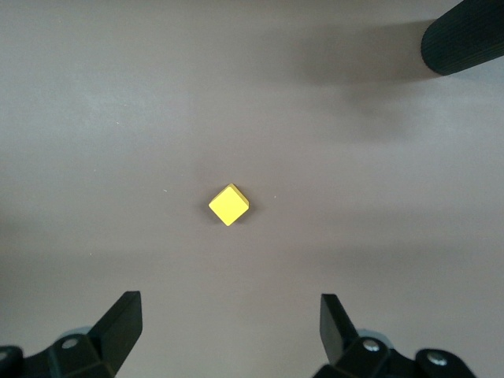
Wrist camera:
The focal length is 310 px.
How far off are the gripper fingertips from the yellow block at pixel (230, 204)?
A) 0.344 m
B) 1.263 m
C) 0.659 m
A)
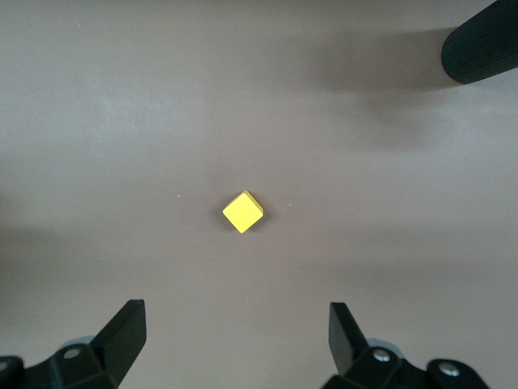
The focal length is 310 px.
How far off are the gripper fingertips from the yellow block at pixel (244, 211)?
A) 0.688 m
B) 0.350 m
B)
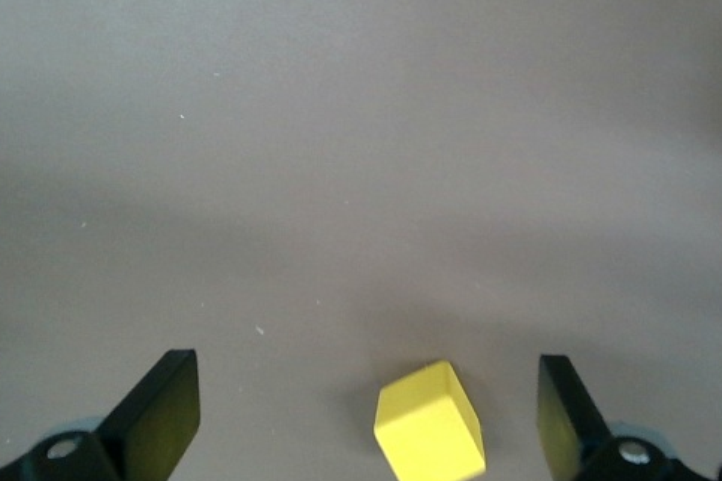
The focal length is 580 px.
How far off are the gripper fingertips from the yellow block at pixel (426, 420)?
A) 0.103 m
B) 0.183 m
B)
